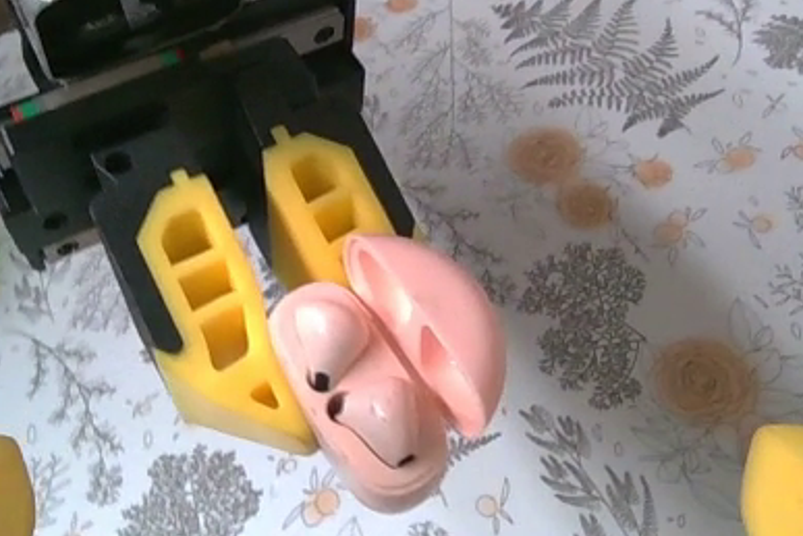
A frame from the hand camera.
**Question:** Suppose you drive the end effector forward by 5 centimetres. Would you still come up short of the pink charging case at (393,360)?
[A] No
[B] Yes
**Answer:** B

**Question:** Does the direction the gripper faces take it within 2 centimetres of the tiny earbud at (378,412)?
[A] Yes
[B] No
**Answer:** B

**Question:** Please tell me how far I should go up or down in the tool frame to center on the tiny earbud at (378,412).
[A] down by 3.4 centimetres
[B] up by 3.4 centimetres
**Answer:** A

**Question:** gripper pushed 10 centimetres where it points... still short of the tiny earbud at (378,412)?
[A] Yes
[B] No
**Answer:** B

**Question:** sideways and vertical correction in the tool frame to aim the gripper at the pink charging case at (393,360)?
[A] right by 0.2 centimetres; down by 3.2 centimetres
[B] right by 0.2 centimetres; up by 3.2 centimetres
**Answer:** A

